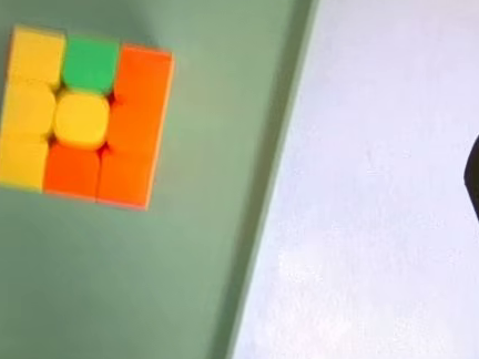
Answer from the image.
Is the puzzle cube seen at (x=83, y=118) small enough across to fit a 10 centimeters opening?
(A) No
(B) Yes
B
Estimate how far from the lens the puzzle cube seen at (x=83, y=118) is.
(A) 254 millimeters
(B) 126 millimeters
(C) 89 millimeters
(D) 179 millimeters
A
